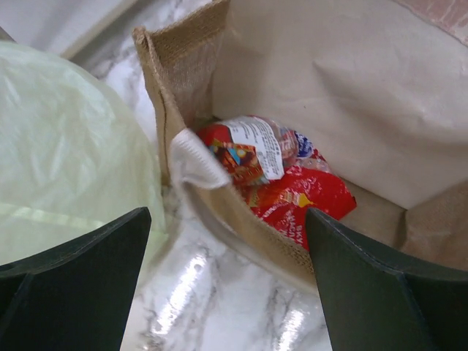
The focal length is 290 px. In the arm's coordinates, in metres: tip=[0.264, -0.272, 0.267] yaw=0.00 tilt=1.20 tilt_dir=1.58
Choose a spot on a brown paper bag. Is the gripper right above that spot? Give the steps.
Brown paper bag: at (283, 66)
Spot straight below the gripper: (234, 251)
Gap right in the picture ≈ 0.061 m
Gap up in the picture ≈ 0.202 m
Picture right, in the arm's axes = (cos(yaw), sin(yaw)) = (cos(0.00), sin(0.00)) = (1.000, 0.000)
Picture up, in the arm's axes = (-sin(yaw), cos(yaw)) = (0.000, 1.000)
Move = gap right * picture right + gap up * picture up = 0.061 * (1.000, 0.000) + 0.202 * (0.000, 1.000) = (0.061, 0.202) m
New position = tip + move = (0.264, -0.272) + (0.061, 0.202) = (0.325, -0.070) m
Length of the move = sqrt(0.061^2 + 0.202^2) = 0.211 m
Lined up (within 0.02 m)? 0.211 >= 0.02, so no
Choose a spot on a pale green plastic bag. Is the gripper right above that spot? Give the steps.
Pale green plastic bag: at (80, 164)
Spot straight below the gripper: (234, 251)
Gap right in the picture ≈ -0.144 m
Gap up in the picture ≈ 0.070 m
Picture right, in the arm's axes = (cos(yaw), sin(yaw)) = (cos(0.00), sin(0.00)) = (1.000, 0.000)
Picture up, in the arm's axes = (-sin(yaw), cos(yaw)) = (0.000, 1.000)
Move = gap right * picture right + gap up * picture up = -0.144 * (1.000, 0.000) + 0.070 * (0.000, 1.000) = (-0.144, 0.070) m
New position = tip + move = (0.264, -0.272) + (-0.144, 0.070) = (0.120, -0.202) m
Length of the move = sqrt((-0.144)^2 + 0.070^2) = 0.160 m
Lined up (within 0.02 m)? 0.160 >= 0.02, so no
